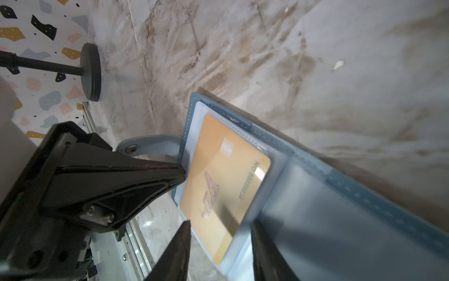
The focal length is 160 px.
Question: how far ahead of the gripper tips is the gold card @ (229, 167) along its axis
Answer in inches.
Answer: about 0.6 in

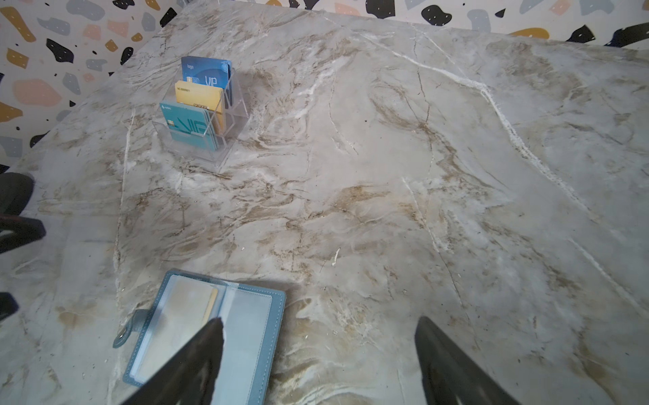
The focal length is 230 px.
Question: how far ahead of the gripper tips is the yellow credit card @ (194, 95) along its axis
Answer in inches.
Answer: about 11.2 in

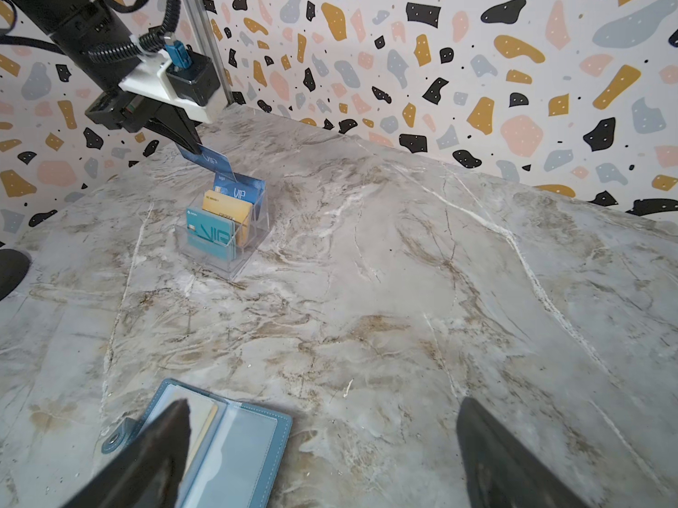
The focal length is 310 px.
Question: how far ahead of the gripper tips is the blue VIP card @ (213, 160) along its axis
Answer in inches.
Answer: about 13.4 in

